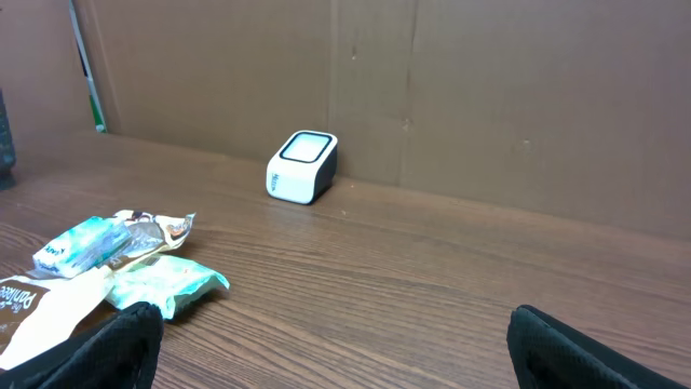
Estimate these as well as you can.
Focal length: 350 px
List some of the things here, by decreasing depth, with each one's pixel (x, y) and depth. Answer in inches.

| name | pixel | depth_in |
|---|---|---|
| teal plastic wrapper | [92, 242] | 14.0 |
| teal plastic wrapper | [168, 282] | 13.5 |
| brown and white wrapper | [39, 311] | 11.9 |

